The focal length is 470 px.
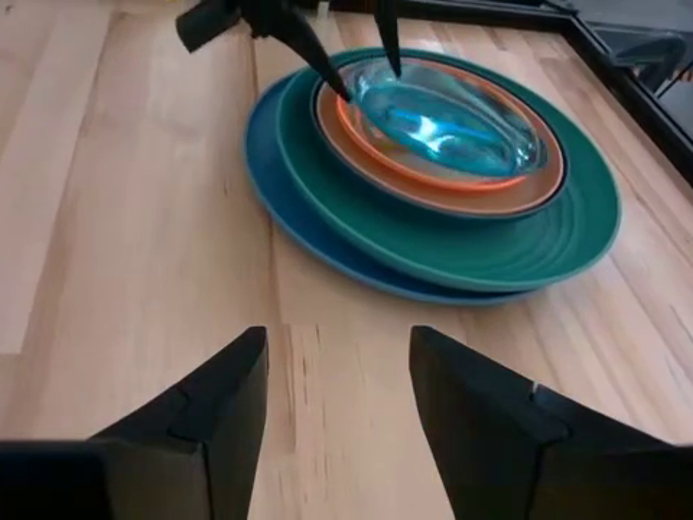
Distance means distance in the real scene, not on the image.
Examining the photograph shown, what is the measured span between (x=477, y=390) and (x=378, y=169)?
0.803ft

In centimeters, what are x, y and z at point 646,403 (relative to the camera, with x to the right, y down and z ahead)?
(17.8, 8.6, 29.4)

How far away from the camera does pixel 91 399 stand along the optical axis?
215mm

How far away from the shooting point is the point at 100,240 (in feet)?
0.886

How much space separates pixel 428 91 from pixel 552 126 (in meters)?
0.102

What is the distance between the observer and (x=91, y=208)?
0.282m

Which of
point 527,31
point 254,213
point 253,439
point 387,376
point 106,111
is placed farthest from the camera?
point 527,31

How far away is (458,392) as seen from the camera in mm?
84

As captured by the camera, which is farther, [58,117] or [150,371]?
[58,117]

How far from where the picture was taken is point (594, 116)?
49.2 cm

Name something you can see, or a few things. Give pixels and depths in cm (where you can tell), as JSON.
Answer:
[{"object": "clear cyan plate", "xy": [442, 123]}, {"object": "blue plate", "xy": [276, 188], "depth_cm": 30.2}]

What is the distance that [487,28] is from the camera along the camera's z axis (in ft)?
1.855

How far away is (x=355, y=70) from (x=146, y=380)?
0.281 metres

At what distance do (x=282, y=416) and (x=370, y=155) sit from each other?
177 millimetres

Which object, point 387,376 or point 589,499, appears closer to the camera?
point 589,499

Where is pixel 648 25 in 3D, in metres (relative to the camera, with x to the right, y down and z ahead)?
(1.698, -1.325, 2.789)

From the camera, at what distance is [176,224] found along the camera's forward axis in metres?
0.291

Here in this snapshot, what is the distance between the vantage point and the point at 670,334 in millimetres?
333
